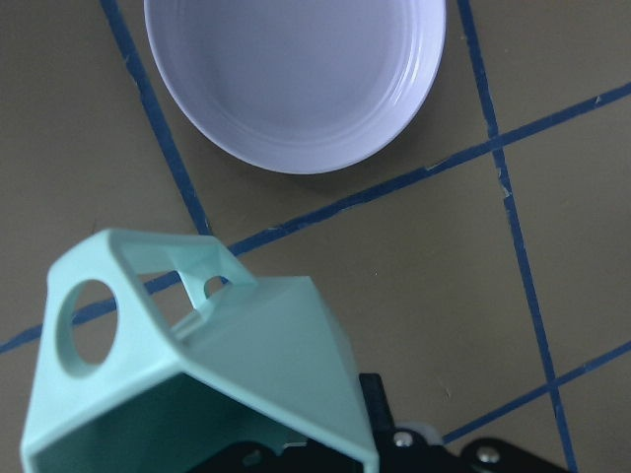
From the lens, pixel (57, 387) is about 4.9 inches away.
When pixel (337, 76) and pixel (286, 283) are compared by distance to the camera, the closer is pixel (286, 283).
The 3D distance between pixel (580, 16) and pixel (263, 228) comes to 10.9 inches.
